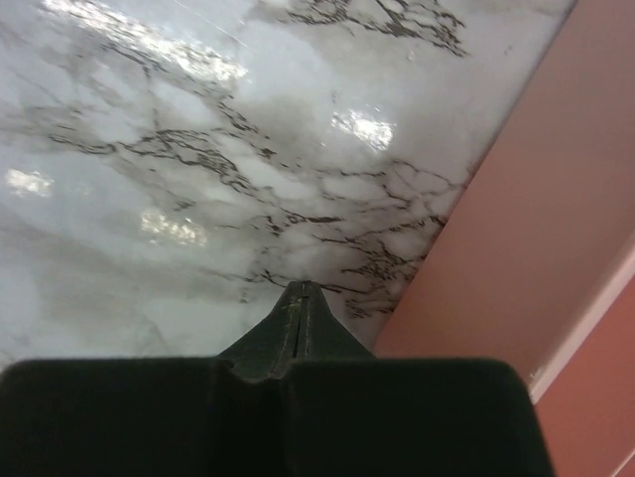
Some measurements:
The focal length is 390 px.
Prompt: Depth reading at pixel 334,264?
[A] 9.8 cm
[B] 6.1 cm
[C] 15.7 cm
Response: C

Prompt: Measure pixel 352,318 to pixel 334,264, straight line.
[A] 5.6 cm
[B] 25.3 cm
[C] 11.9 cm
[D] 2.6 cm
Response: D

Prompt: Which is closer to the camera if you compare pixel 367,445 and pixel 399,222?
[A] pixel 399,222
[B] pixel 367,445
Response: B

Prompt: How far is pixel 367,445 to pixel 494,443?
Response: 1.0 cm

